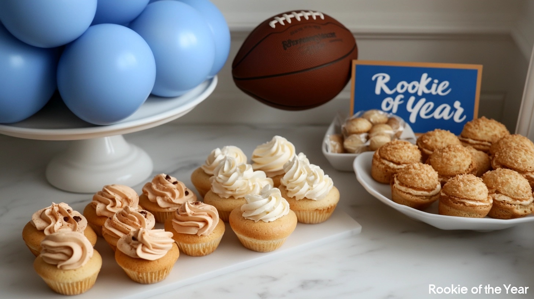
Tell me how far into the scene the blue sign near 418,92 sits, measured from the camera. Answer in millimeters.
about 1298 mm
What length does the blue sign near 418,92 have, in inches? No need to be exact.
about 9 in
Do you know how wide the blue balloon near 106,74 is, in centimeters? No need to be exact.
about 14 cm
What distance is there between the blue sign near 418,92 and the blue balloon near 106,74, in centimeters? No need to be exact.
about 56 cm
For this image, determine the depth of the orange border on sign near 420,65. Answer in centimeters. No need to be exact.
about 129 cm
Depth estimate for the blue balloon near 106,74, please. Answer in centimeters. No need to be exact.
about 100 cm
